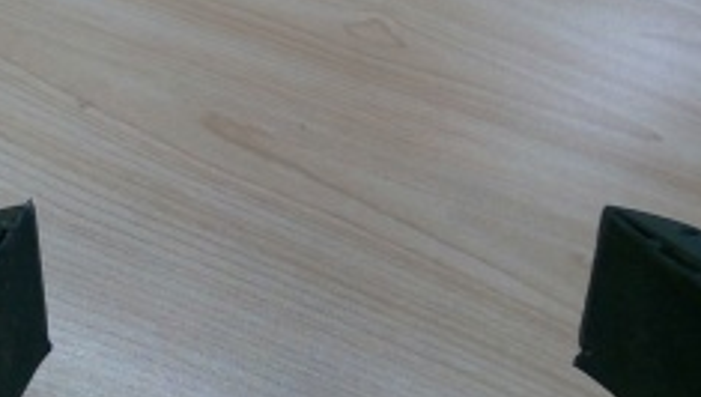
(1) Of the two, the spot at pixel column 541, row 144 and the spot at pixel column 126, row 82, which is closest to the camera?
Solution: The spot at pixel column 126, row 82.
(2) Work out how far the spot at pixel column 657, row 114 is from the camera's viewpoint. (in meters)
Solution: 0.240 metres.
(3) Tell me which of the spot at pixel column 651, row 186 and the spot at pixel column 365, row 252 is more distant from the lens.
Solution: The spot at pixel column 651, row 186.
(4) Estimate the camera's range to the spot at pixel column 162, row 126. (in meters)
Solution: 0.184 metres.
